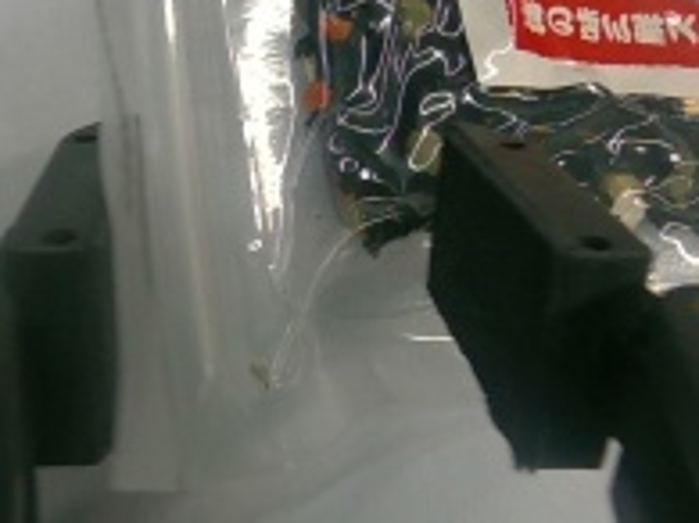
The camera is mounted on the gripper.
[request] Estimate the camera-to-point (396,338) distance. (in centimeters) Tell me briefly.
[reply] About 11.0cm.
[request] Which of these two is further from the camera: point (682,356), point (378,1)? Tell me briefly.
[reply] Point (378,1) lies farther out.
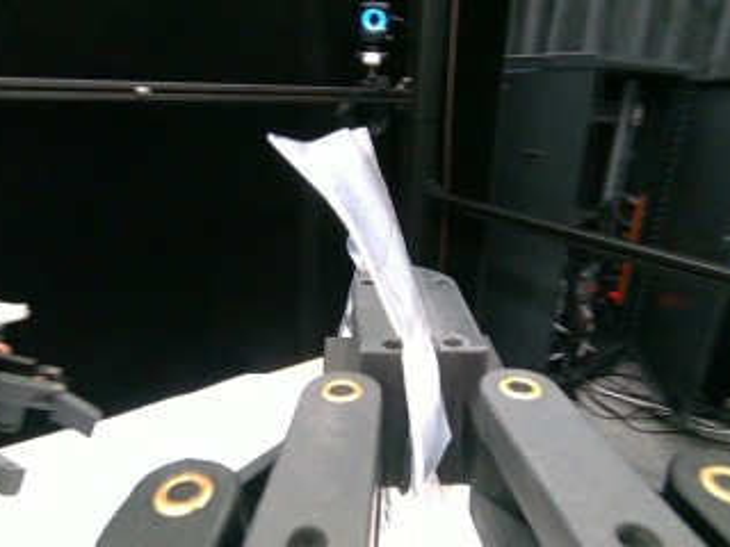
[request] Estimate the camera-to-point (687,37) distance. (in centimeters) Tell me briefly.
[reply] About 164.7cm.
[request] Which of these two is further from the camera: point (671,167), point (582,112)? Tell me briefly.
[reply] Point (671,167) lies farther out.
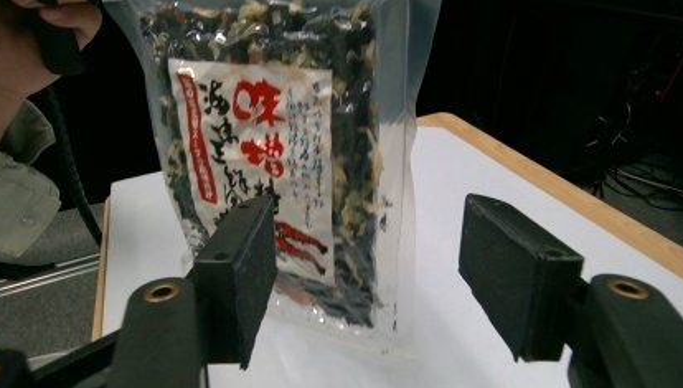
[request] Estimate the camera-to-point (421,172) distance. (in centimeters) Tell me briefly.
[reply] About 49.5cm.
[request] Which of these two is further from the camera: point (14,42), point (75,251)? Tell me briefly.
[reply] Point (75,251) lies farther out.
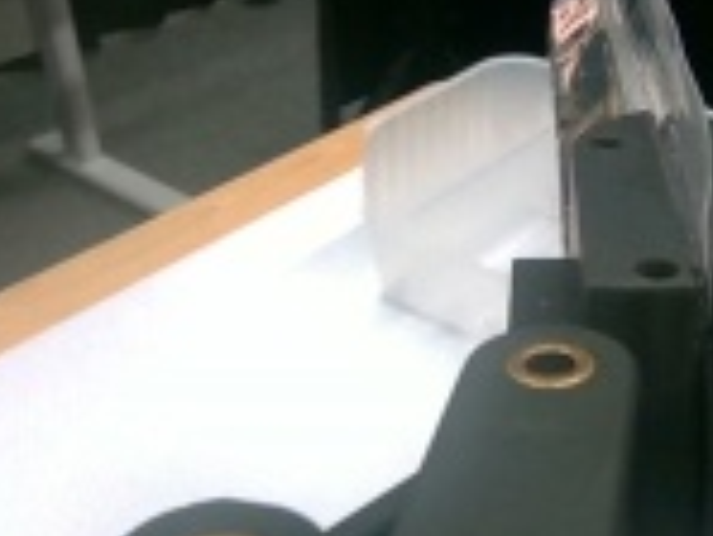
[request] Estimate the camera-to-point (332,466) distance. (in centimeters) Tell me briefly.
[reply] About 45.8cm.
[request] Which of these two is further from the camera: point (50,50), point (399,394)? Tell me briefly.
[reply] Point (50,50) lies farther out.
